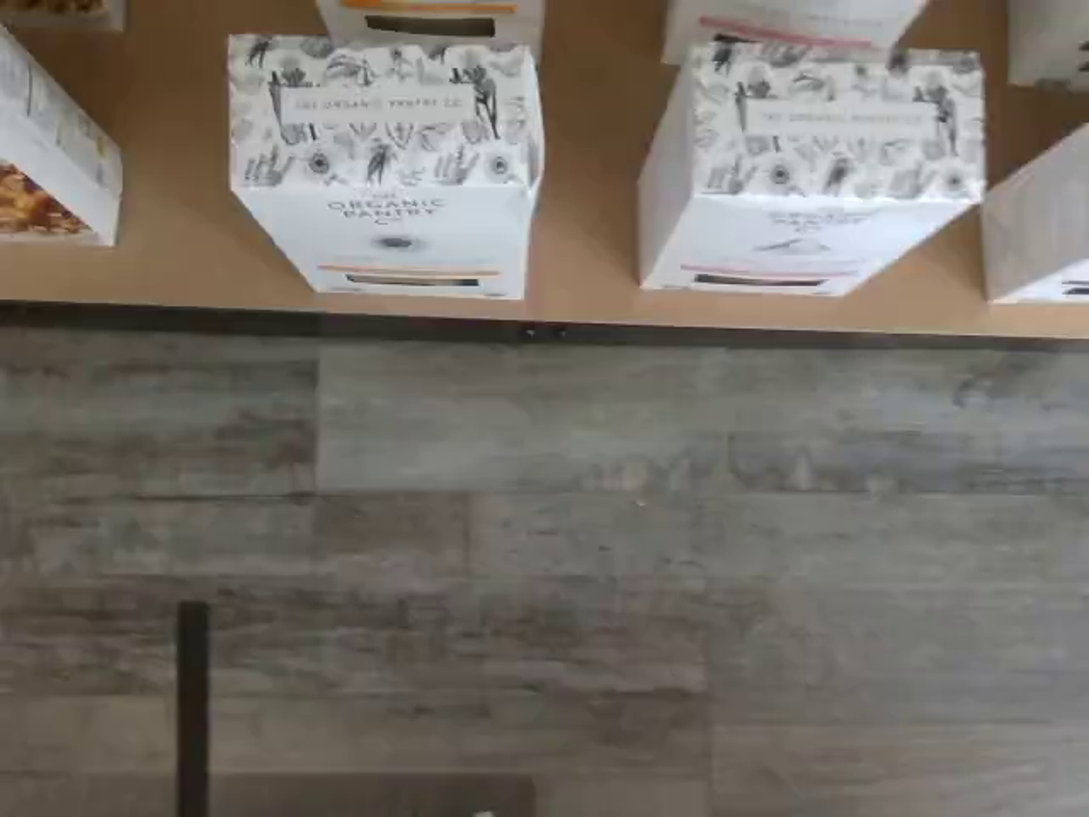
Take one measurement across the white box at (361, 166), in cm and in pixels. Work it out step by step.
Actual span: about 12.3 cm
Edge pixels: (230, 162), (541, 172)
Span in pixels = sqrt((541 - 230)^2 + (172 - 162)^2) = 311 px
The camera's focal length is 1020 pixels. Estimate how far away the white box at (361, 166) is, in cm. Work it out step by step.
Depth = focal length * actual span / span in pixels = 1020 * 12.3 / 311 = 40.3 cm
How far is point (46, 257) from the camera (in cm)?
58.2
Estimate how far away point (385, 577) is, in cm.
64.2
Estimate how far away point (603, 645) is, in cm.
64.3
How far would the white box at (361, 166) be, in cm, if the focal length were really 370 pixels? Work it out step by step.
Depth = focal length * actual span / span in pixels = 370 * 12.3 / 311 = 14.6 cm
